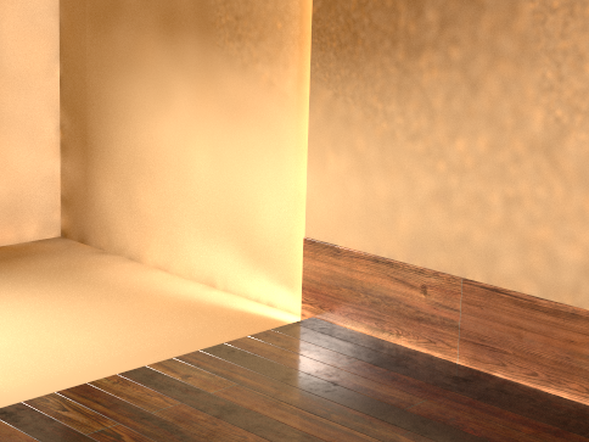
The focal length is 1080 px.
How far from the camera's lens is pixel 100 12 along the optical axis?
5211mm

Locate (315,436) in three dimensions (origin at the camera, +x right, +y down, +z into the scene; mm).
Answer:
(66, 640, 3259)

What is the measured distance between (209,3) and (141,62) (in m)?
0.54

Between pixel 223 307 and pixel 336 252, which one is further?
pixel 223 307

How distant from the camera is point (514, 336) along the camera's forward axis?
369 centimetres

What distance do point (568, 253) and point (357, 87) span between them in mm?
1074

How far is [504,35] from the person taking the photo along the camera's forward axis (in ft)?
11.7

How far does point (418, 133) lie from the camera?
3.89 m

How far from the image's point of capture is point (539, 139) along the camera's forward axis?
3.52 m

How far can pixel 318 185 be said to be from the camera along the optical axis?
14.1 feet

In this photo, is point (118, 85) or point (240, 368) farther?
point (118, 85)

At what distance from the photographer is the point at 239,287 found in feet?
15.7

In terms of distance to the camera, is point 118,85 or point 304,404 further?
point 118,85

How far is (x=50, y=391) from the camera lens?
373 centimetres

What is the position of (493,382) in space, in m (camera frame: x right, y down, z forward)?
(0.69, 0.56, 3.70)

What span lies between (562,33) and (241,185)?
175 cm

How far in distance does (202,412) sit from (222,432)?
0.56 feet

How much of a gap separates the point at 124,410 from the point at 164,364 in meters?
0.42

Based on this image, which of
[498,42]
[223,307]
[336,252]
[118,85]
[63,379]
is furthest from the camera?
[118,85]

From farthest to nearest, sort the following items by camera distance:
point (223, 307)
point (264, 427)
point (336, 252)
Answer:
point (223, 307), point (336, 252), point (264, 427)

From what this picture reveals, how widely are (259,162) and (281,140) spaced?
0.17 metres

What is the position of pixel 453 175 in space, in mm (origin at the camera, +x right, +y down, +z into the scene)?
(564, -160, 3801)

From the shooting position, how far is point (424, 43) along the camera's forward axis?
381 cm
